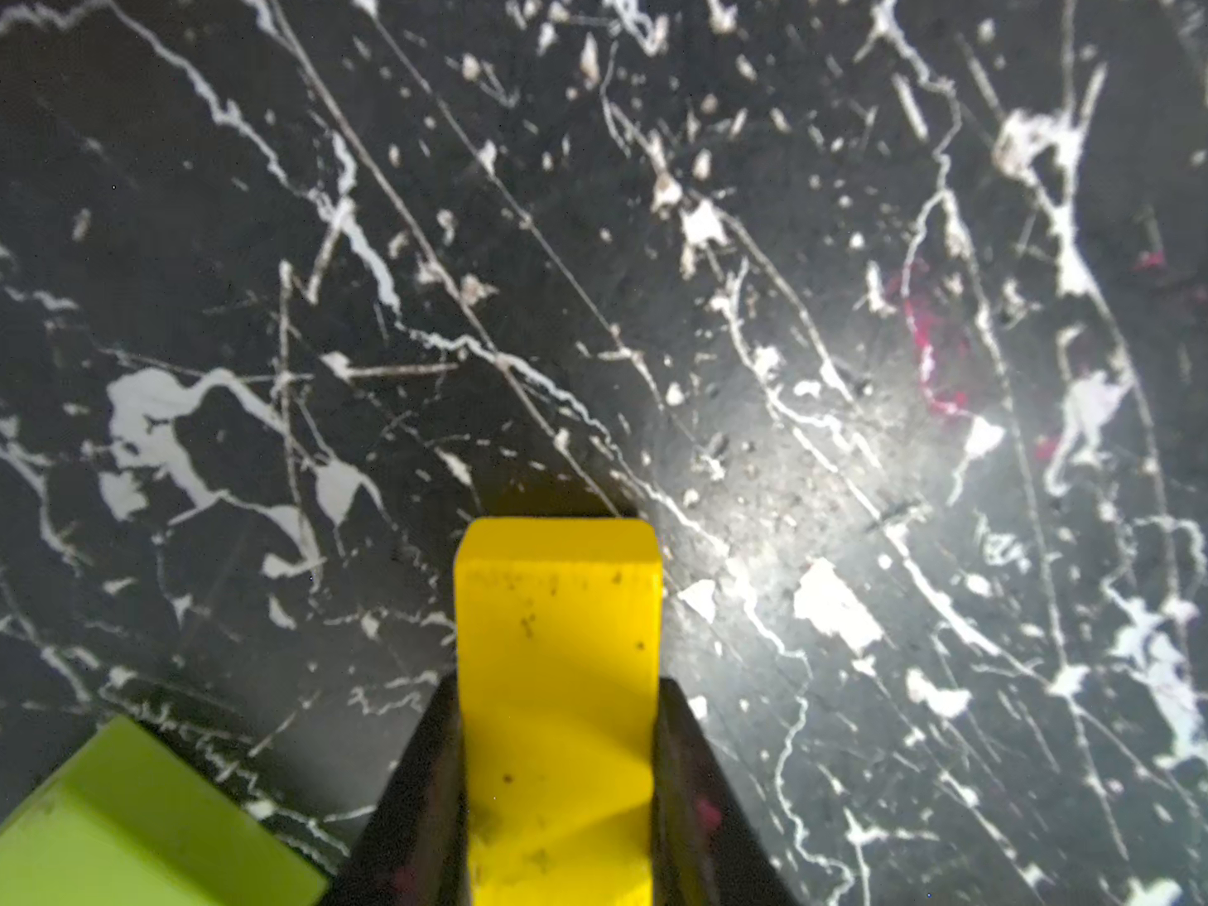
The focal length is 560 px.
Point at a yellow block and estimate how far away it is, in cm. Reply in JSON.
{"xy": [558, 583], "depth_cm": 7.7}
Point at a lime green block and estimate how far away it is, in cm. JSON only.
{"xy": [127, 828], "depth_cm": 8.7}
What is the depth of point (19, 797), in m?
0.101
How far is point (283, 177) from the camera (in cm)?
7.9
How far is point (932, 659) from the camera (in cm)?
10.3
